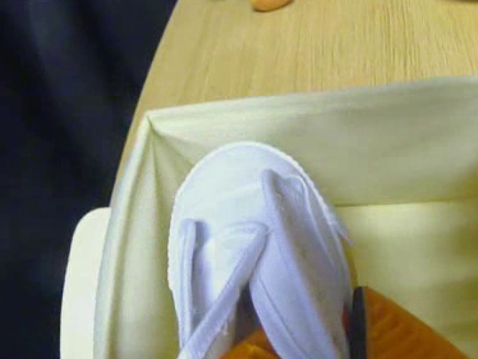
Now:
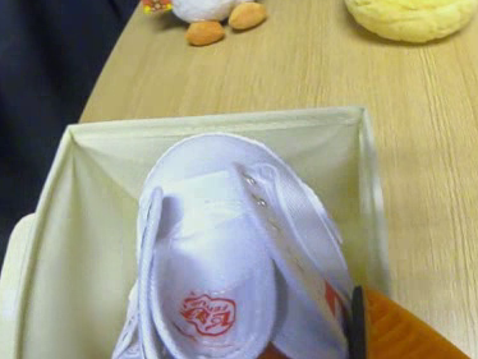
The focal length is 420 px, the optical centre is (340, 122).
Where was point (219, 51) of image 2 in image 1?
[289, 16]
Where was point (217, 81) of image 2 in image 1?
[293, 48]
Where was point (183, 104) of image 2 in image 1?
[257, 75]
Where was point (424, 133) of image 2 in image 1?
out of view
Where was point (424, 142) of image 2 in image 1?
out of view
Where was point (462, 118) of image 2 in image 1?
out of view
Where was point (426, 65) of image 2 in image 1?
out of view
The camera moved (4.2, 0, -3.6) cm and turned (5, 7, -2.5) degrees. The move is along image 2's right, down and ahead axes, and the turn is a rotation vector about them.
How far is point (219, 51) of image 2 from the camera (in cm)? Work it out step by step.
In image 1: (289, 16)
Lens distortion: too large to triangulate
Depth ≈ 49.5 cm
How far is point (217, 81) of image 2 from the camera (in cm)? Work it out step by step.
In image 1: (293, 48)
Lens distortion: too large to triangulate
Depth ≈ 46.4 cm
